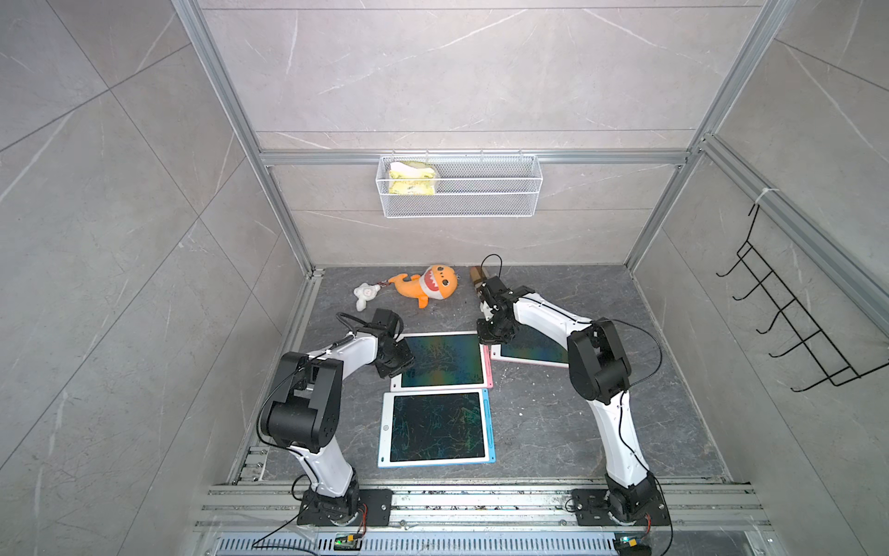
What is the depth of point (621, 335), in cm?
104.7
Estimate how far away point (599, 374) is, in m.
0.590
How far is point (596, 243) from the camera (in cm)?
119.3
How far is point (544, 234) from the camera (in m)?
1.159
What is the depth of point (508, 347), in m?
1.013
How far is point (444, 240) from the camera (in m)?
1.174
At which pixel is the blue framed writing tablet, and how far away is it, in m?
(422, 428), 0.860 m
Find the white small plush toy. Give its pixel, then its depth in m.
(364, 293), 1.100 m
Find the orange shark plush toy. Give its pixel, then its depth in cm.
(436, 281), 107.1 cm
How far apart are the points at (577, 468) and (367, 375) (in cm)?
59.3
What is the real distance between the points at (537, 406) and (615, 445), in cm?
29.2
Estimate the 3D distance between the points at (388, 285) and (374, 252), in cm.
14.9
